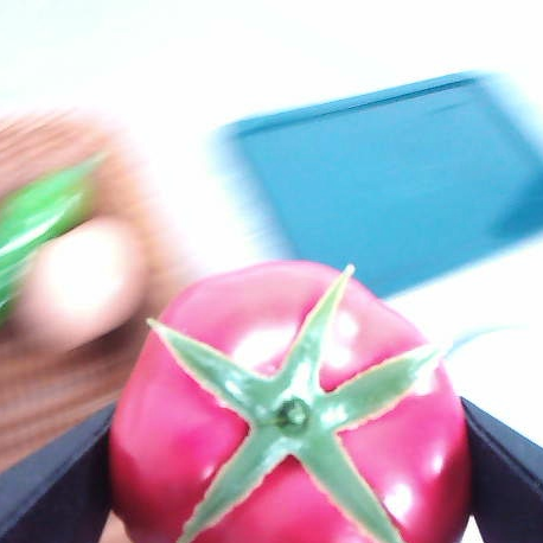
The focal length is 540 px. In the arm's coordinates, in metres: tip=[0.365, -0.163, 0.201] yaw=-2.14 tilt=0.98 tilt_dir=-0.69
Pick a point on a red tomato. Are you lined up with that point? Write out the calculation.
Red tomato: at (176, 433)
Going straight down, the gripper lands at: (295, 414)
Gap right in the image ≈ -0.025 m
Gap up in the image ≈ -0.016 m
Image right, in the arm's axes = (cos(yaw), sin(yaw)) = (cos(-2.14), sin(-2.14)) = (-0.539, -0.842)
Image up, in the arm's axes = (-sin(yaw), cos(yaw)) = (0.842, -0.539)
Move = gap right * image right + gap up * image up = -0.025 * (-0.539, -0.842) + (-0.016) * (0.842, -0.539) = (0.000, 0.030) m
New position = tip + move = (0.365, -0.163) + (0.000, 0.030) = (0.365, -0.133) m
Distance to move = sqrt(0.000^2 + 0.030^2) = 0.030 m
Lined up (within 0.02 m)? 0.030 >= 0.02, so no
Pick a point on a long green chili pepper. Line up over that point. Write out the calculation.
Long green chili pepper: at (49, 206)
Going straight down, the gripper lands at: (295, 414)
Gap right in the image ≈ -0.109 m
Gap up in the image ≈ 0.146 m
Image right, in the arm's axes = (cos(yaw), sin(yaw)) = (cos(-2.14), sin(-2.14)) = (-0.539, -0.842)
Image up, in the arm's axes = (-sin(yaw), cos(yaw)) = (0.842, -0.539)
Move = gap right * image right + gap up * image up = -0.109 * (-0.539, -0.842) + 0.146 * (0.842, -0.539) = (0.182, 0.013) m
New position = tip + move = (0.365, -0.163) + (0.182, 0.013) = (0.547, -0.150) m
Distance to move = sqrt(0.182^2 + 0.013^2) = 0.182 m
Already lined up (within 0.02 m)? 0.182 >= 0.02, so no
